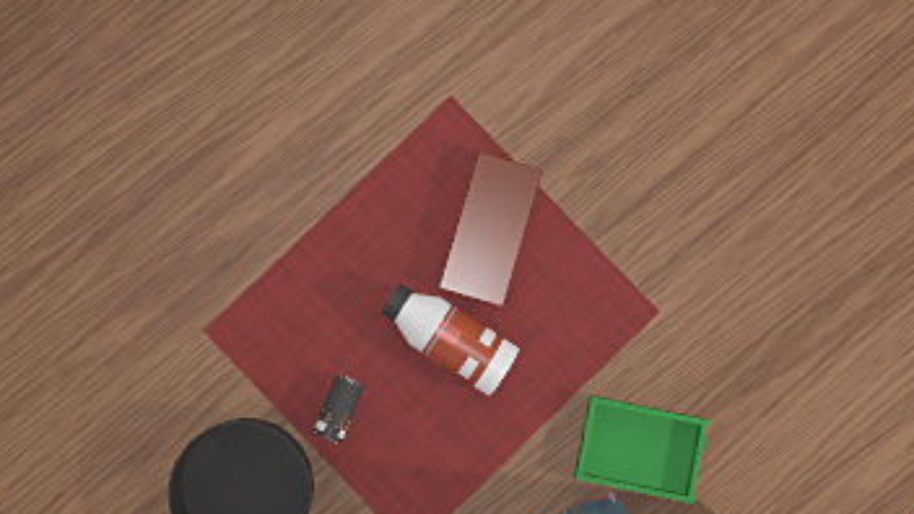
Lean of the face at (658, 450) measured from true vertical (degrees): 90
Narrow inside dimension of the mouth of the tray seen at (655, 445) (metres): 0.059
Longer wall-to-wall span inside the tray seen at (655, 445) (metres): 0.088
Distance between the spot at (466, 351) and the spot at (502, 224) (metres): 0.110
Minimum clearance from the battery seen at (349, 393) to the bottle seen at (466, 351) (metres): 0.051
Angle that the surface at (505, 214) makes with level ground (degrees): 0
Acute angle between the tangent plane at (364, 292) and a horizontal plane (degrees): 0
